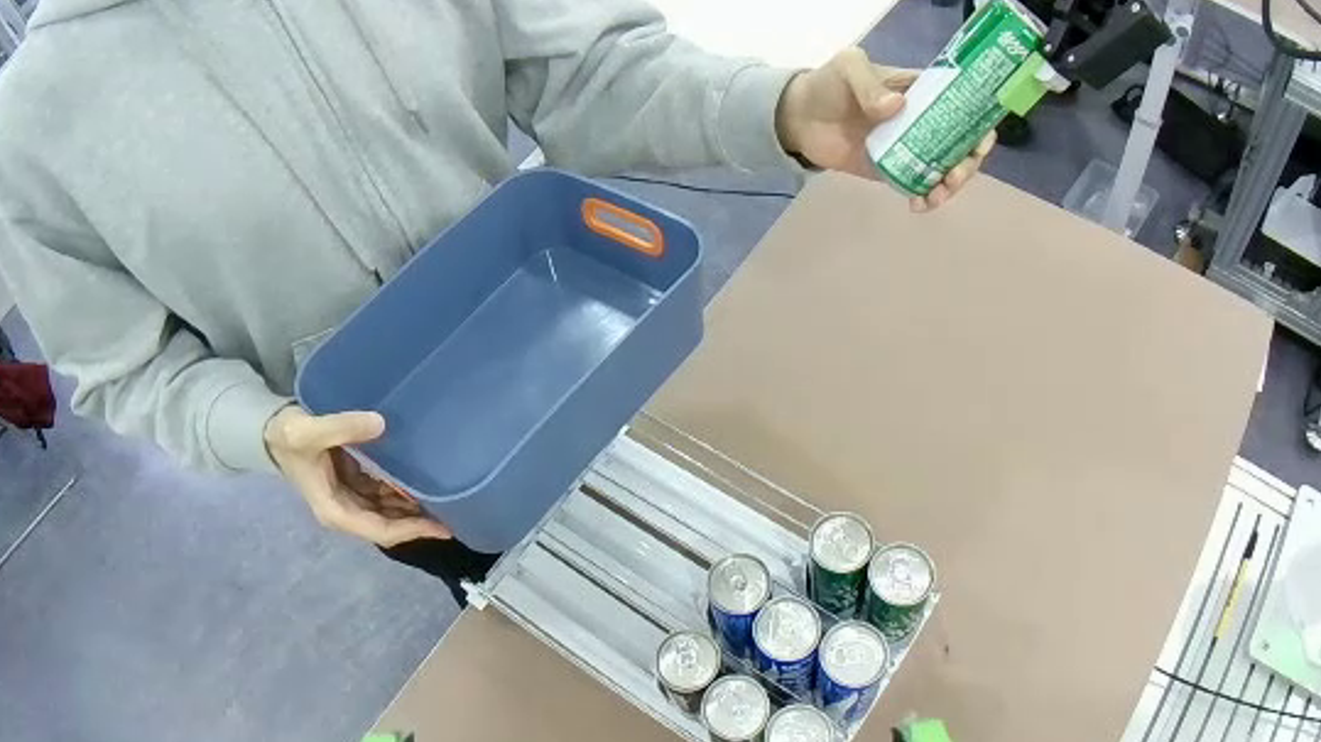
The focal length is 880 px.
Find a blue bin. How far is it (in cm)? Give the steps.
Location: (533, 329)
Opposite edges: (388, 479), (637, 202)
Apparent size = √((637 − 388)² + (479 − 202)²) = 372 px
True size ≈ 28.9 cm
Depth = focal length × true size / apparent size = 880 × 28.9 / 372 = 68.4 cm
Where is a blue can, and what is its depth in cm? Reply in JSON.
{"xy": [738, 579], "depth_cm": 67.9}
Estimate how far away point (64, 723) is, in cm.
178.8
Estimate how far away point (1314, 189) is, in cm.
164.1
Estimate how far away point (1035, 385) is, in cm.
87.5
